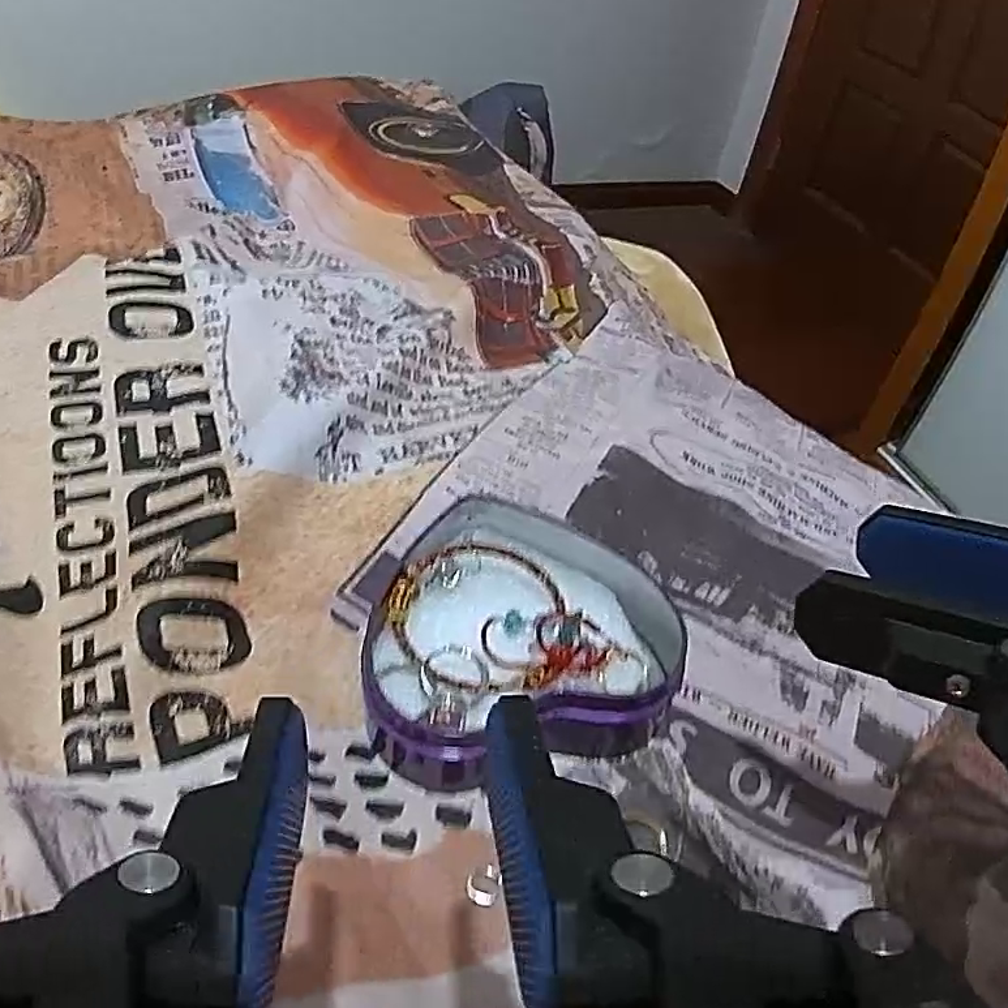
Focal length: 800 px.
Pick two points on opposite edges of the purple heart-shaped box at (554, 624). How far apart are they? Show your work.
Actual span ≈ 10.2 cm
Edges: (359, 665), (670, 601)
Span in the image = √((670 − 359)² + (665 − 601)²) = 318 px
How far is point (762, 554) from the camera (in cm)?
30.8
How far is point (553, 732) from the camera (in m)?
0.23
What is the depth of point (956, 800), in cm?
22.1
